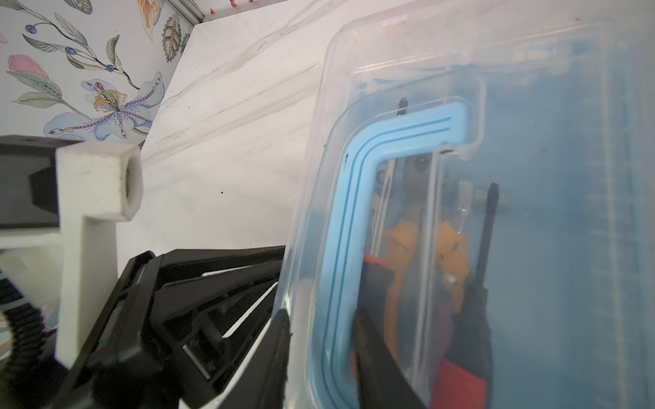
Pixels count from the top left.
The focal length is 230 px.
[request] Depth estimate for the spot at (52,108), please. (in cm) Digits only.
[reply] 42.8
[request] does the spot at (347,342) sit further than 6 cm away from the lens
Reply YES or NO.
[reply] YES.
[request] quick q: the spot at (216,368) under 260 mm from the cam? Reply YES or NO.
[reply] YES.
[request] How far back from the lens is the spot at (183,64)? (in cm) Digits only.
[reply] 51.4
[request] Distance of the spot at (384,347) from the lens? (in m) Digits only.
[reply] 0.072
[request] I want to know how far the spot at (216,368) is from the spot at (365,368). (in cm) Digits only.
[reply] 10.2
